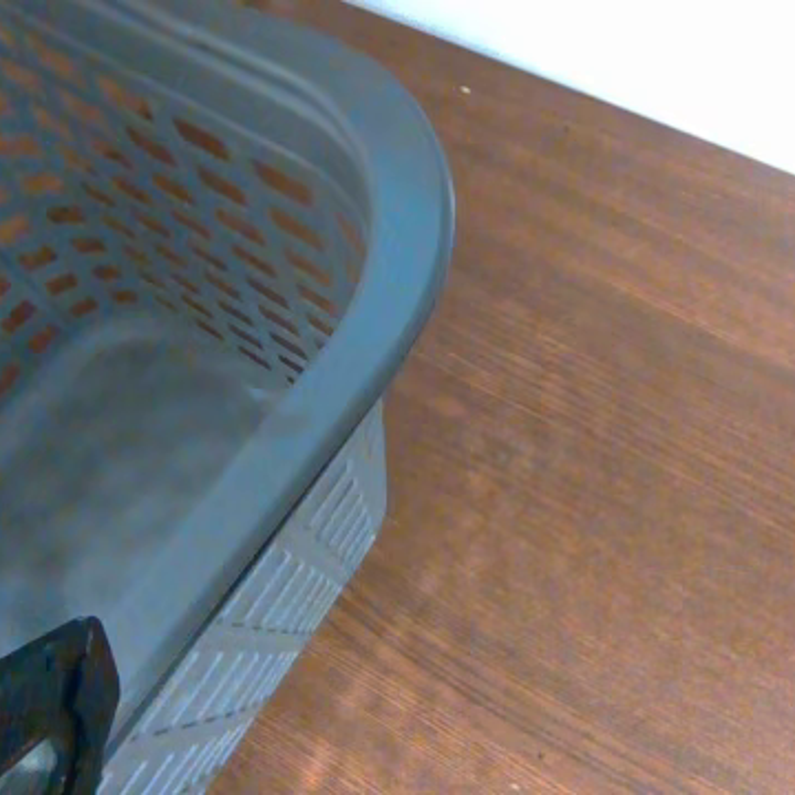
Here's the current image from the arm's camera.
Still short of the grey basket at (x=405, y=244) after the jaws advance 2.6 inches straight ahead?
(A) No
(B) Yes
B
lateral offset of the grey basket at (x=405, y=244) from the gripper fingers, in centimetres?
1.5 centimetres left
